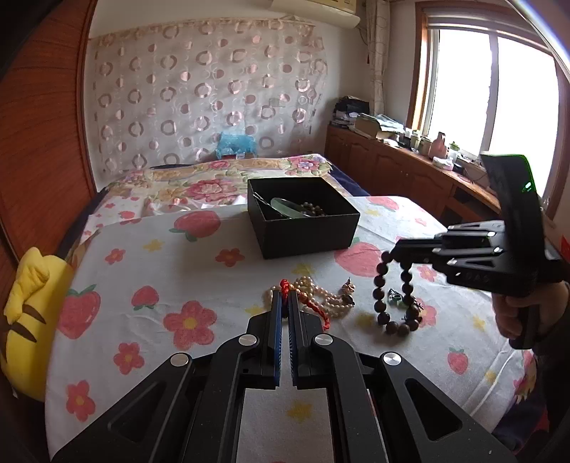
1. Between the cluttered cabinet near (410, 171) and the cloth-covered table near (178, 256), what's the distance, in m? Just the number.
1.554
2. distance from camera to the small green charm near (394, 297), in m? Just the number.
0.232
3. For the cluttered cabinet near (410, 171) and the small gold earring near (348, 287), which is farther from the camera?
cluttered cabinet
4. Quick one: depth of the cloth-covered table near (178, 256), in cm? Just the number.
26.1
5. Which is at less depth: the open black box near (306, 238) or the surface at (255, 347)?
surface at (255, 347)
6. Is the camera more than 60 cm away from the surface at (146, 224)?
no
